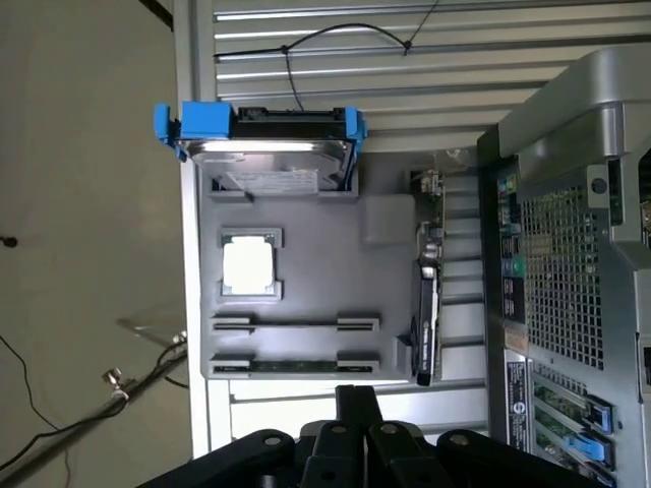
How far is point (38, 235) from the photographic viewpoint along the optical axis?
1.228 meters

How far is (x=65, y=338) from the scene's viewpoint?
121.1 cm

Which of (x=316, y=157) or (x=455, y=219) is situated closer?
(x=316, y=157)

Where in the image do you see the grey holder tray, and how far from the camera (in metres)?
[386, 275], 0.363 metres

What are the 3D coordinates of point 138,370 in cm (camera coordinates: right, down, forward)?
(-56.1, 36.8, 120.0)

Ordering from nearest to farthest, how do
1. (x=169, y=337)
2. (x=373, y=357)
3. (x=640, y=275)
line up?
(x=640, y=275)
(x=373, y=357)
(x=169, y=337)

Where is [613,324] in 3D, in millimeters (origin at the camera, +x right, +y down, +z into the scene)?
(160, 42, 218)

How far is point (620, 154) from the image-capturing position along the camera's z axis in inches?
8.40

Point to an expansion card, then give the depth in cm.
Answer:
[427,305], 28.9 cm

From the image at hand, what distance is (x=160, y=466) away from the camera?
1206 millimetres

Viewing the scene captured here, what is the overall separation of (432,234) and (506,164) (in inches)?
4.14

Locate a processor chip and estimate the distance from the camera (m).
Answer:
[249,264], 0.350 m

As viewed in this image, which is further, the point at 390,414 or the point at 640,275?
the point at 390,414

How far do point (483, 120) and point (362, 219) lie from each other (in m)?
0.220

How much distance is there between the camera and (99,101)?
4.079 ft

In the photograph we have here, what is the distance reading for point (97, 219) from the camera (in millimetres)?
1229

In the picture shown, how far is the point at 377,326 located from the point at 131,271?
108.4cm

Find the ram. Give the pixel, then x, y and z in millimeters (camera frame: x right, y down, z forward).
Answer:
(295, 365), at (-26, 103, 354)

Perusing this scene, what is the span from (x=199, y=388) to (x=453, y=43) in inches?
15.91

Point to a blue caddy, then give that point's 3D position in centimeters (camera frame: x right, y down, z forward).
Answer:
[260, 127], at (-3.5, -6.6, 21.9)

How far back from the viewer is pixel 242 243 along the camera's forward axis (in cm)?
35.1

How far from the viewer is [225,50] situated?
38.1 cm
